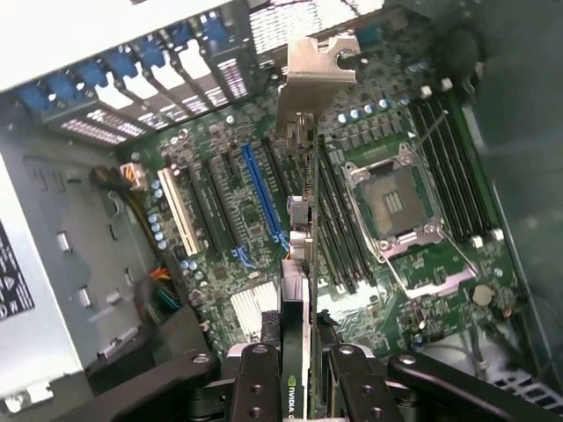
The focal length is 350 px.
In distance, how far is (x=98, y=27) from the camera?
186mm

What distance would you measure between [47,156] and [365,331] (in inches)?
12.21

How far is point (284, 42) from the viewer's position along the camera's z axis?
0.29 metres

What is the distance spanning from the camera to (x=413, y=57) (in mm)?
331

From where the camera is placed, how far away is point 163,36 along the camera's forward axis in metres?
0.22

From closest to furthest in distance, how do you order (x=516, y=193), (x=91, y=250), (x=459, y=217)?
(x=91, y=250)
(x=516, y=193)
(x=459, y=217)

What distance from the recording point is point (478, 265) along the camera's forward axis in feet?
1.10

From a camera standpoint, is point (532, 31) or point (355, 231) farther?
point (355, 231)

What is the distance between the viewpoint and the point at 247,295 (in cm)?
33.7

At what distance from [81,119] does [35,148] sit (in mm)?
37

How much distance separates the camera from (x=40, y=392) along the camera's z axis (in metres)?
0.20

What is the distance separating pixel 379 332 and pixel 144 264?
23.6 centimetres

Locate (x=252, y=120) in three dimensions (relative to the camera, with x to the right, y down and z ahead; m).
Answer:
(-0.028, -0.093, 0.337)

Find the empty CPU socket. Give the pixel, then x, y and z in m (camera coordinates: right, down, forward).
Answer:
(391, 202), at (0.108, -0.012, 0.335)

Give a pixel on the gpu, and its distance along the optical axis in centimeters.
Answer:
(300, 263), 15.0 centimeters

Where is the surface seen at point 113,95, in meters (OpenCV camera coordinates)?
(-0.115, -0.082, 0.236)

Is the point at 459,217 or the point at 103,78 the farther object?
the point at 459,217

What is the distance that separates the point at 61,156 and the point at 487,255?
1.257 feet

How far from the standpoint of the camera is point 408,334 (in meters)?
0.34
